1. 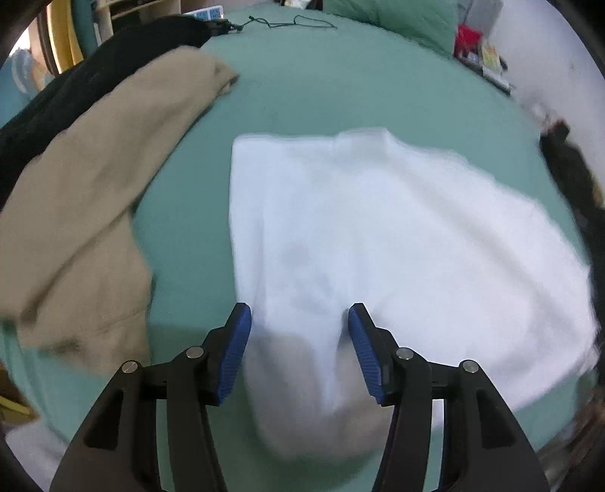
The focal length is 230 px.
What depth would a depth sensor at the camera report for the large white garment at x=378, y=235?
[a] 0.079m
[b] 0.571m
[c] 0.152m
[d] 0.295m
[c] 0.152m

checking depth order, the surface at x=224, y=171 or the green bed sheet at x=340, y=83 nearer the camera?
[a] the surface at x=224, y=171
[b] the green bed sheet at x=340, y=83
[a] the surface at x=224, y=171

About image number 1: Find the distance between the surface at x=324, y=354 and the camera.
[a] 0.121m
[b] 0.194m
[a] 0.121m

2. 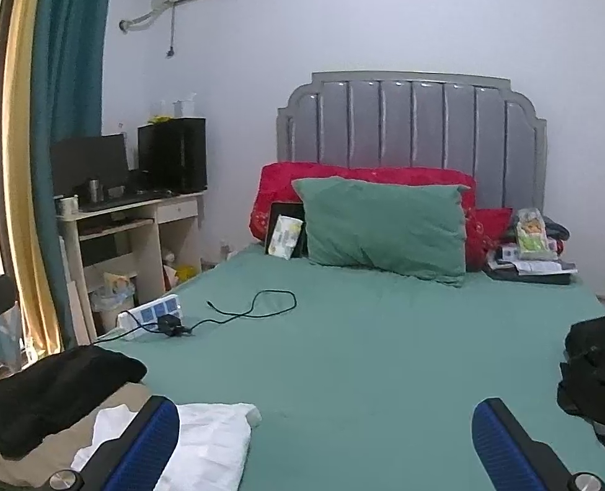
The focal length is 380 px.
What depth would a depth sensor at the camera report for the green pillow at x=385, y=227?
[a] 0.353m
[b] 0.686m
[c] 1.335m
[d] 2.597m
[c] 1.335m

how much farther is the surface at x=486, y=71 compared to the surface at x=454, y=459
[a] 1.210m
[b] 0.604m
[a] 1.210m

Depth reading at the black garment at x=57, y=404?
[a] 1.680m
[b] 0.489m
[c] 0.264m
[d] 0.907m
[b] 0.489m

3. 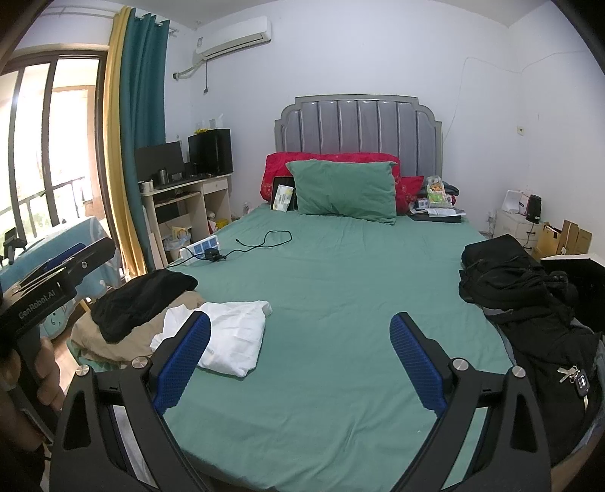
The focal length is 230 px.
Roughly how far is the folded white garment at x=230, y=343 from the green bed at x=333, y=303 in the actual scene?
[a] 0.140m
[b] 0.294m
[b] 0.294m

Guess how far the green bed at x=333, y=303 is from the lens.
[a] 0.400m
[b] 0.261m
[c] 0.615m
[c] 0.615m

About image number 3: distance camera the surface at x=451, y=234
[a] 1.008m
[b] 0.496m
[a] 1.008m

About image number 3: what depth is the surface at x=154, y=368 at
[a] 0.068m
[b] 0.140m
[a] 0.068m

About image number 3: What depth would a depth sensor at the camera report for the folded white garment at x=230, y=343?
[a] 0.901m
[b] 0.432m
[b] 0.432m

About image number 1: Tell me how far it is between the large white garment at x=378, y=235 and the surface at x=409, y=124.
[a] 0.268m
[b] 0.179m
[b] 0.179m

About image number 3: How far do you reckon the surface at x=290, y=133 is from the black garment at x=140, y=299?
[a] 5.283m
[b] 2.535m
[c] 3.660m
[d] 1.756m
[d] 1.756m

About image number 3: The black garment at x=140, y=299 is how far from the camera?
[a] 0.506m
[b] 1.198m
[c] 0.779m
[a] 0.506m

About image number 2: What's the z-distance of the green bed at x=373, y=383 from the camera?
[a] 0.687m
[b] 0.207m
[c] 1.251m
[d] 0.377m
[a] 0.687m

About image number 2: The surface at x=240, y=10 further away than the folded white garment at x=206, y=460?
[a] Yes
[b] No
[a] Yes

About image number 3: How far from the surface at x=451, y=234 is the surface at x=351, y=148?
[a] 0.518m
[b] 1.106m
[b] 1.106m

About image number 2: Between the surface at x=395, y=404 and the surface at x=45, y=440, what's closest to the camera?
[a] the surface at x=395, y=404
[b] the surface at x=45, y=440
[b] the surface at x=45, y=440

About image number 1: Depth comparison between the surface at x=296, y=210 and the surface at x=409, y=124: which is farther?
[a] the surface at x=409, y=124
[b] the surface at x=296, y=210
[a] the surface at x=409, y=124

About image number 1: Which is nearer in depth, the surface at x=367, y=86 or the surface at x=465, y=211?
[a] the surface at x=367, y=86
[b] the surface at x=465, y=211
[b] the surface at x=465, y=211

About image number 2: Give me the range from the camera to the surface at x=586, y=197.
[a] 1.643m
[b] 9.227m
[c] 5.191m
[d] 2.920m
[a] 1.643m

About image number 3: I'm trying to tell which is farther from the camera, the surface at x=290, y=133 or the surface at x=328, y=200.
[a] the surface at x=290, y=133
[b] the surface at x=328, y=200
[a] the surface at x=290, y=133

